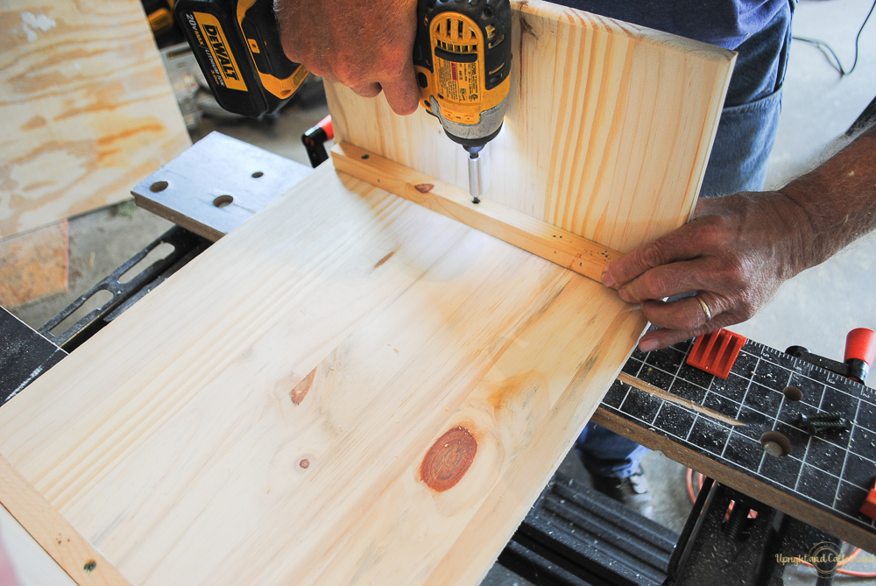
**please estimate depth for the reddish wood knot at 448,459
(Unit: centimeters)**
47.0 centimeters

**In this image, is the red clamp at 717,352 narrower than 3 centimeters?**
no

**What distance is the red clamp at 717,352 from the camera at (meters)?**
0.575 meters

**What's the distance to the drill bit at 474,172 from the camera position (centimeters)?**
59.3 centimeters

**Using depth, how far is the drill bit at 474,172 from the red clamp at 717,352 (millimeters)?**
253 millimeters

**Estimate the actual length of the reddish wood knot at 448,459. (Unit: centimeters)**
4.7 centimeters

